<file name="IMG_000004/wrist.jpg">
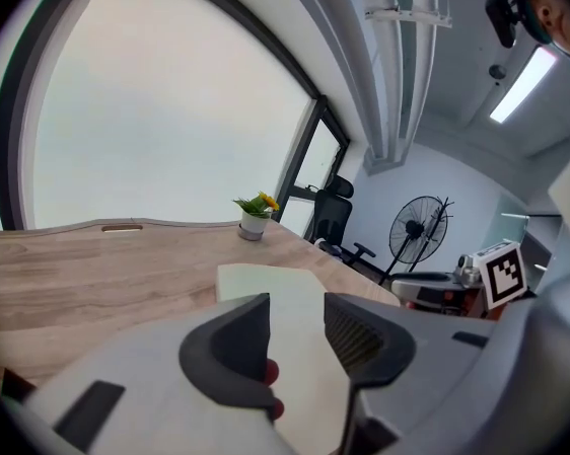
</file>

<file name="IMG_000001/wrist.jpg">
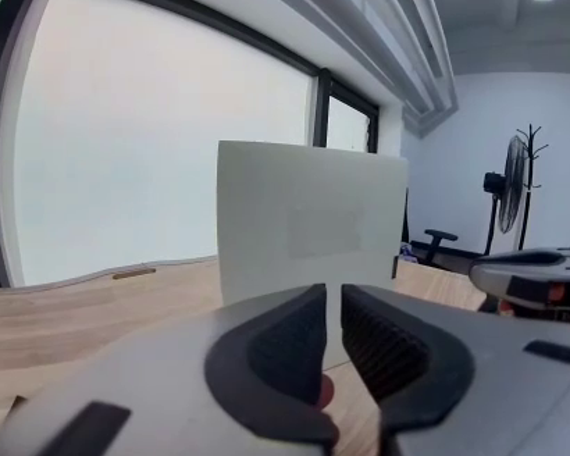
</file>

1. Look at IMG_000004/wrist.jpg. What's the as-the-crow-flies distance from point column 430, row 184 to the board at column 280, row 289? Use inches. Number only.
125.9
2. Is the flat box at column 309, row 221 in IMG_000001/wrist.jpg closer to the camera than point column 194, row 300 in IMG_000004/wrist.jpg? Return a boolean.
true
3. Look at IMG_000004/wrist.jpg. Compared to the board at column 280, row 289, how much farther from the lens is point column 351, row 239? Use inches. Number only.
101.1
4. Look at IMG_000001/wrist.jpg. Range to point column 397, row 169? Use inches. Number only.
9.5
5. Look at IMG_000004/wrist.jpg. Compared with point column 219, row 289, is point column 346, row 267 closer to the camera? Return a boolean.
false
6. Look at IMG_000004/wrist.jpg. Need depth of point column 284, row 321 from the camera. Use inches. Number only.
9.1
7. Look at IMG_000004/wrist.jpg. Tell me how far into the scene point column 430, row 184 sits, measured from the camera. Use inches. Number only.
77.9
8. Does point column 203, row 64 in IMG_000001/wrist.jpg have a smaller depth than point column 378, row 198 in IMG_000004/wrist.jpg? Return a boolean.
true
